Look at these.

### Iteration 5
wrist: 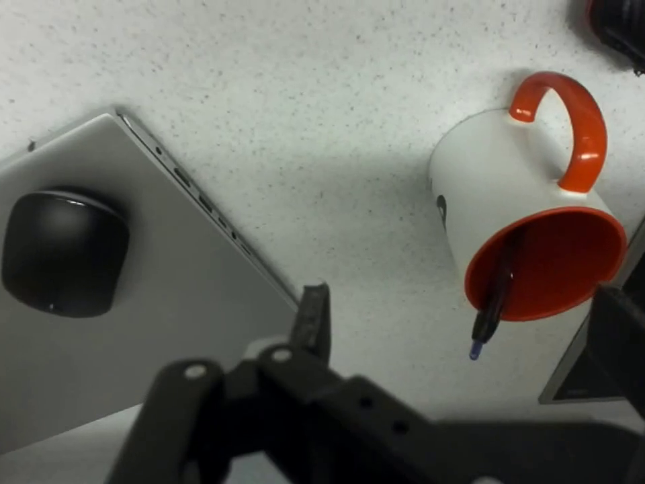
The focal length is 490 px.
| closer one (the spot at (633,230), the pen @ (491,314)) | pen @ (491,314) |
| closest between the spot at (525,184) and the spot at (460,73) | spot at (525,184) |
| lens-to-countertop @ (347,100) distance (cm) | 28.6 |
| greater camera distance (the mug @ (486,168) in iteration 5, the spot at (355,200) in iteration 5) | spot at (355,200) in iteration 5 |
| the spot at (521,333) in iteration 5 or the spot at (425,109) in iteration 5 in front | spot at (425,109) in iteration 5 |

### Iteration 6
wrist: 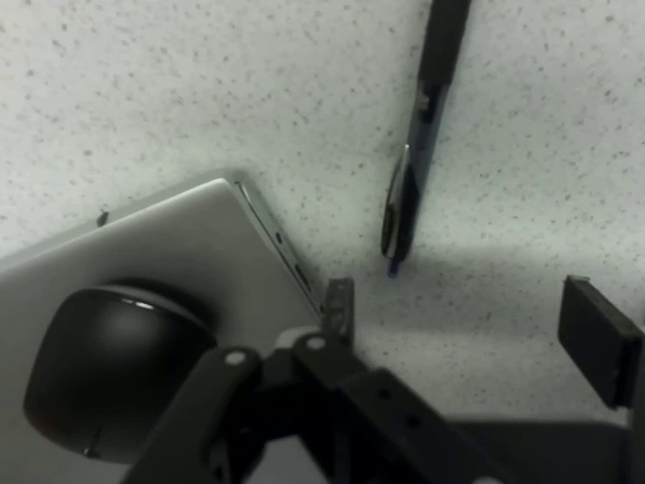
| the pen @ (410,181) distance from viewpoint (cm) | 18.6 |
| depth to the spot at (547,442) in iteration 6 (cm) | 8.7 |
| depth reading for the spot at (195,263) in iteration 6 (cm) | 19.0 |
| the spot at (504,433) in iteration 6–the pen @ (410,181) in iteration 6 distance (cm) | 11.3 |
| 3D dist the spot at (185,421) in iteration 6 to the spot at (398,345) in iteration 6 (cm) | 15.4 |
